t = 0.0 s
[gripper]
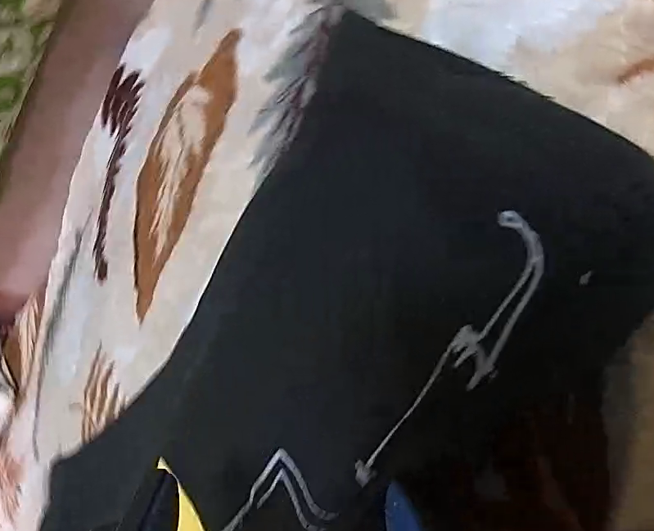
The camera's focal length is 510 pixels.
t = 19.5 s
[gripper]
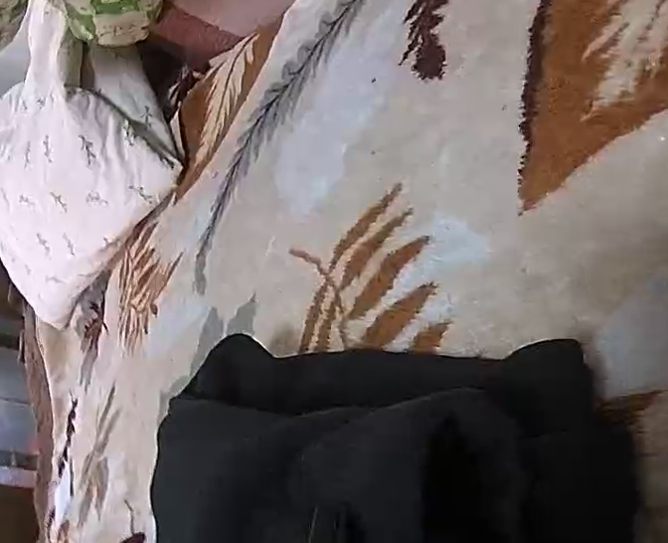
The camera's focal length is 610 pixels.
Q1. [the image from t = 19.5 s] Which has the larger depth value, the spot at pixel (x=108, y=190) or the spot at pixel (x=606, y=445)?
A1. spot at pixel (x=108, y=190)

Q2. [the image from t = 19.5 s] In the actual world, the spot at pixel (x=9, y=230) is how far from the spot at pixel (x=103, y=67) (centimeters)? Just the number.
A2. 25

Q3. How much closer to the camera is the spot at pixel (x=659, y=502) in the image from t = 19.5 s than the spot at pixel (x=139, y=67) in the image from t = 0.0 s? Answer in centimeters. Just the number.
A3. 29

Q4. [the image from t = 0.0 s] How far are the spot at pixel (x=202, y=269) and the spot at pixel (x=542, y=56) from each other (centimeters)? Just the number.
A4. 17

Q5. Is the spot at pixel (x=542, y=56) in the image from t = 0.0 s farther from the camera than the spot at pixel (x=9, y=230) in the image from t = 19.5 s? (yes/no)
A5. no

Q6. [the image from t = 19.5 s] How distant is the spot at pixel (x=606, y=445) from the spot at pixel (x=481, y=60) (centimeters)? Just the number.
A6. 15

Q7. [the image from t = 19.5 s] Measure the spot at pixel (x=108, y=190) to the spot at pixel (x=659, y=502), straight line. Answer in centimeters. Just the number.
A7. 51

